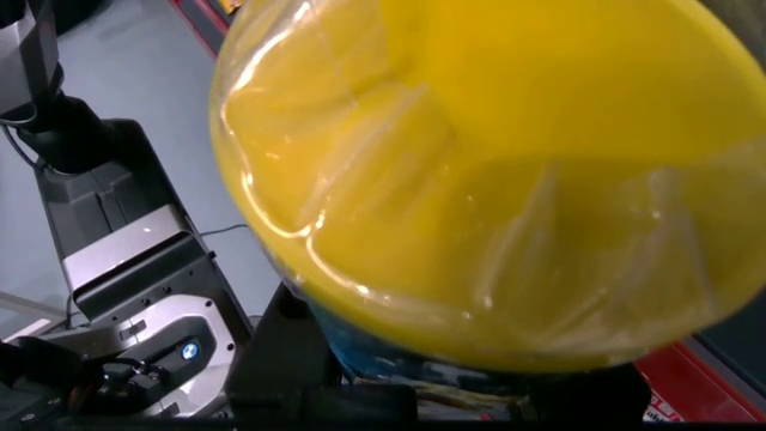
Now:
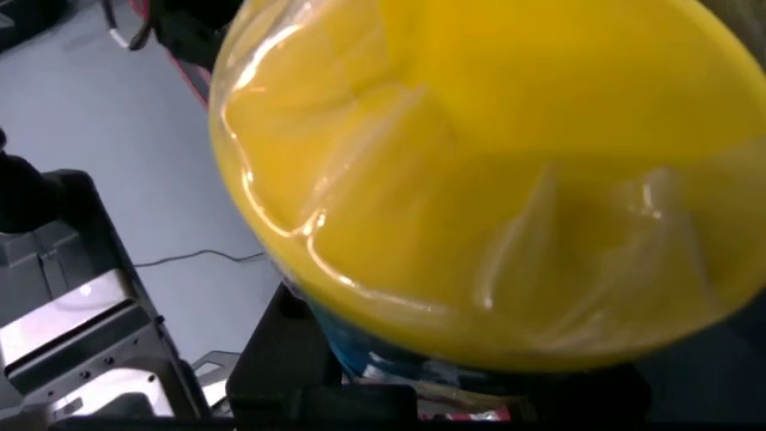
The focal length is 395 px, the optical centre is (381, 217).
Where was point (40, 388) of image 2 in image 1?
[104, 313]
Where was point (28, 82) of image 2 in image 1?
[68, 71]
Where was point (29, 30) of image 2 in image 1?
[67, 24]
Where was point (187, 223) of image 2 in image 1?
[221, 199]
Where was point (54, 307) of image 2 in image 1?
[114, 238]
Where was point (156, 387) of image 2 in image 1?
[213, 311]
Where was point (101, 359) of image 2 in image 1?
[159, 288]
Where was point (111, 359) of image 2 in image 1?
[169, 289]
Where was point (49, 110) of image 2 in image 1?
[88, 97]
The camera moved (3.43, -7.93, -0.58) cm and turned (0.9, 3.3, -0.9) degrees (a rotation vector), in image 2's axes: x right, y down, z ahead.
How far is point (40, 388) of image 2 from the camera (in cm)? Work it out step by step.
Same point in image 1: (104, 313)
Lens distortion: small
Corrected for the turn = (104, 313) rotated by (-0.9, -3.3, 0.9) degrees = (66, 319)
Shift in y = 319 - 388 = -69 px
Pixels from centre = 319 - 217 = 102 px
Depth = (focal length * move down - pixels from centre * move ahead) / shift = (395 * (-7.93) - 102 * (-0.58)) / (-69) = (-3132.35 - (-59.16)) / (-69) = -3073.19 / (-69) = 44.5 cm
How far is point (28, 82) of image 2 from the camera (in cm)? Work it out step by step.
Same point in image 1: (68, 71)
Lens distortion: small
Corrected for the turn = (68, 71) rotated by (-0.9, -3.3, 0.9) degrees = (34, 66)
Shift in y = 66 - 82 = -16 px
Pixels from centre = 66 - 217 = -151 px
Depth = (focal length * move down - pixels from centre * move ahead) / shift = (395 * (-7.93) - (-151) * (-0.58)) / (-16) = (-3132.35 - 87.58) / (-16) = -3219.93 / (-16) = 201.2 cm
